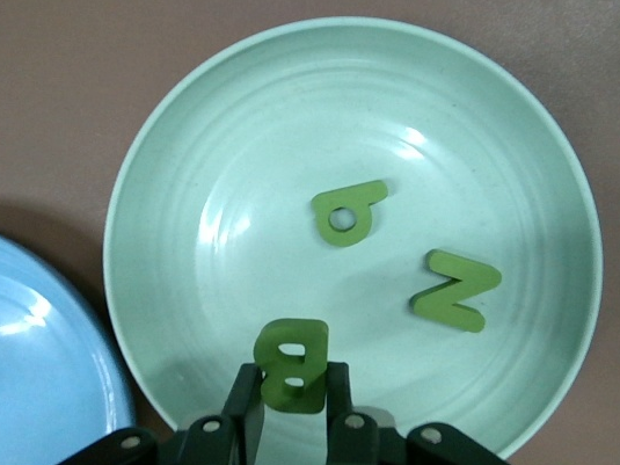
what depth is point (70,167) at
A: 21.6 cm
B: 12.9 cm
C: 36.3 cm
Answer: A
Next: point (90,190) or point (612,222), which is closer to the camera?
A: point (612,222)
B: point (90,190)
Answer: A
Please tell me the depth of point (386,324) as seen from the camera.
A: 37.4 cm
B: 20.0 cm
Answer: B
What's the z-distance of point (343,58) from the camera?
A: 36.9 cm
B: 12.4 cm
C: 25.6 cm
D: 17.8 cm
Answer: D
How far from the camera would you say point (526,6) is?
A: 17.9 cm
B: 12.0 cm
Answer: A
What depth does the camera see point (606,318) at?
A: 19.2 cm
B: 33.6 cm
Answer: A
